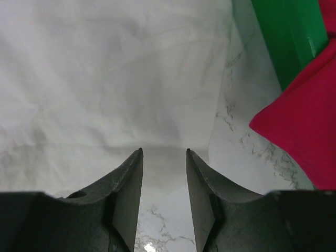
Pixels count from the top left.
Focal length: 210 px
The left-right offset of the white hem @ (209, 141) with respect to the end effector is 4 centimeters right.
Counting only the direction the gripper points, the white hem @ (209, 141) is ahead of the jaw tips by 3 centimeters.
